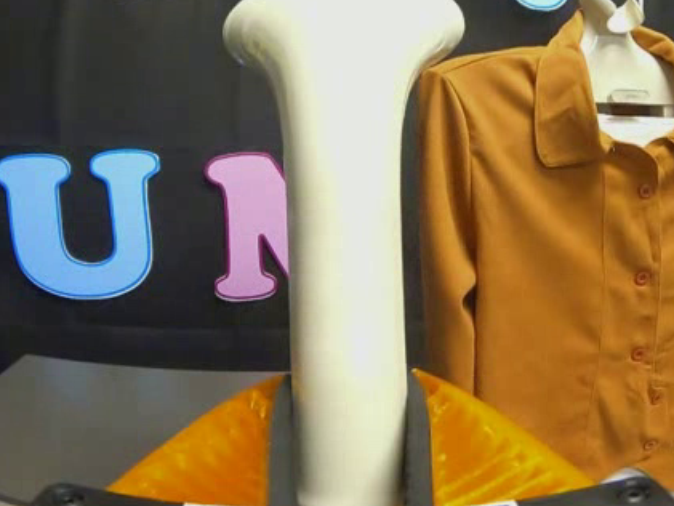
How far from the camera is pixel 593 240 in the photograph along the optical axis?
0.460m

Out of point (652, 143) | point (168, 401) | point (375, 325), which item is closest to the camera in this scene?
point (375, 325)

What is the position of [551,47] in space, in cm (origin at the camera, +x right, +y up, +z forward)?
(21.2, 22.3, 44.4)

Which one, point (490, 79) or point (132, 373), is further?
point (132, 373)

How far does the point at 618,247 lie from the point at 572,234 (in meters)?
0.057

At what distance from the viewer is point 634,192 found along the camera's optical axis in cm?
45.0

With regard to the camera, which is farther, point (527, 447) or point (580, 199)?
point (580, 199)

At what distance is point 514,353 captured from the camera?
0.463 meters

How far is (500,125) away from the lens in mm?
444

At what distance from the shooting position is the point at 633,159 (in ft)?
1.435

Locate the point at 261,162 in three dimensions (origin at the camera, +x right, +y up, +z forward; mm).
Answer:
(-138, 186, 935)

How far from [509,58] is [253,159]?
1.911 ft

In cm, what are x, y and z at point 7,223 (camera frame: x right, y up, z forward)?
(-61.5, 3.2, 84.5)

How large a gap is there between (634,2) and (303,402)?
0.559 meters

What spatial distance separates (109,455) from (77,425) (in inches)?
2.78

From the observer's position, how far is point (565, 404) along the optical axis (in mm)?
479

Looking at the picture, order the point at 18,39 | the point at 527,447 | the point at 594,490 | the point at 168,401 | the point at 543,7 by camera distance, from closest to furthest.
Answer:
the point at 594,490 → the point at 527,447 → the point at 168,401 → the point at 18,39 → the point at 543,7

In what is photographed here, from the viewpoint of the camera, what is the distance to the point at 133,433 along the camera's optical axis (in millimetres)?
478

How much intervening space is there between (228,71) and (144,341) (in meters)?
0.608

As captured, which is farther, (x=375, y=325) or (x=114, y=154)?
(x=114, y=154)

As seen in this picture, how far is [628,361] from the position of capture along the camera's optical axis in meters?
0.480

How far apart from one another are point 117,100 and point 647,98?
2.735ft

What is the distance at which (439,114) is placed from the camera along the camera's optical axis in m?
0.450
